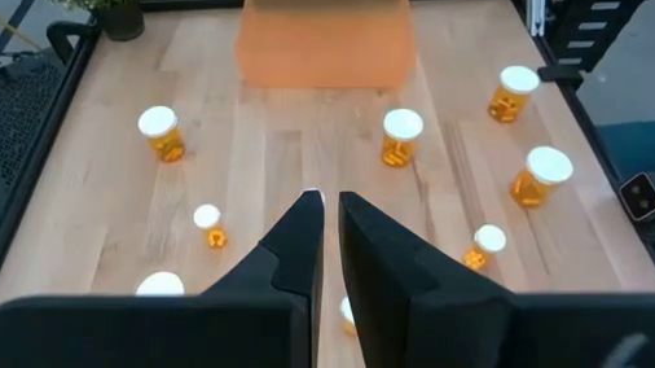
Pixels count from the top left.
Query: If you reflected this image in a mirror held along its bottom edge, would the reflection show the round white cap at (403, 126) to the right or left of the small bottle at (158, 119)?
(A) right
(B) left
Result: A
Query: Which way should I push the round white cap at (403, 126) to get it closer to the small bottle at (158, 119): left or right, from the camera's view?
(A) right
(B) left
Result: B
